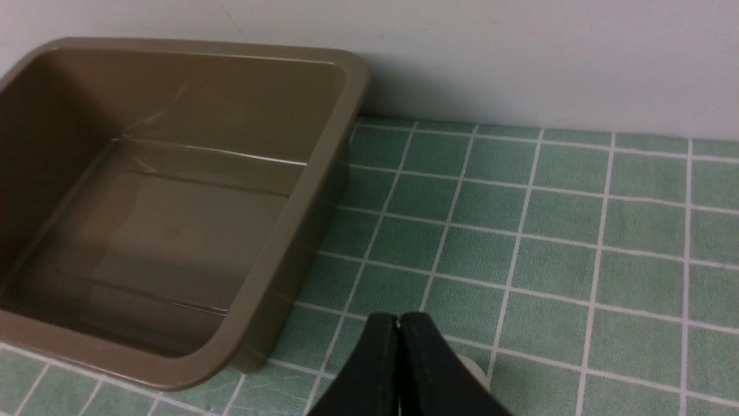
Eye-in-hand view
A string stretched from the spot at (496,264) to the spot at (198,206) would measure 23 cm.
The distance from the camera to the spot at (496,264) comes out to 33 cm.
Relative to the camera, the spot at (635,212) sits at a depth of 33 cm.
Going straight from the spot at (70,117) to the spot at (234,351) covers 33 cm.
A straight line from the spot at (635,212) to the spot at (599,40) would be 11 cm long.
In camera coordinates, the spot at (198,206) has a depth of 41 cm.
